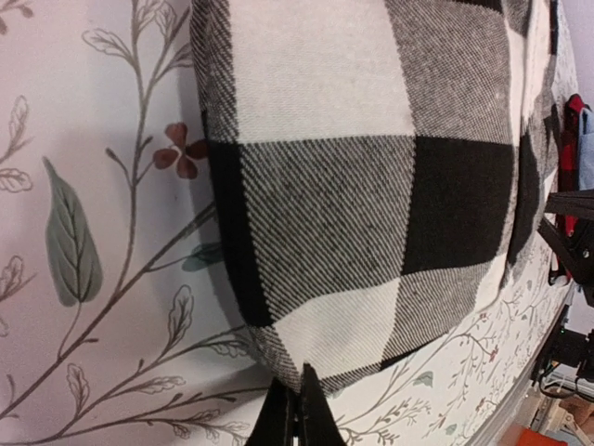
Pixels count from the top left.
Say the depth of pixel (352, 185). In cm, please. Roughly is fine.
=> Around 7cm.
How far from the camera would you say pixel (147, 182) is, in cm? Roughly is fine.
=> Around 7cm.
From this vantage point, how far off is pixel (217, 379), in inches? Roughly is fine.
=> Around 3in.
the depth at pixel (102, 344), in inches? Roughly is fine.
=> Around 3in.
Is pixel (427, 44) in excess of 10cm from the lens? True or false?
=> False.
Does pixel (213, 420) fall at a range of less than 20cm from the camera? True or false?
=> True.
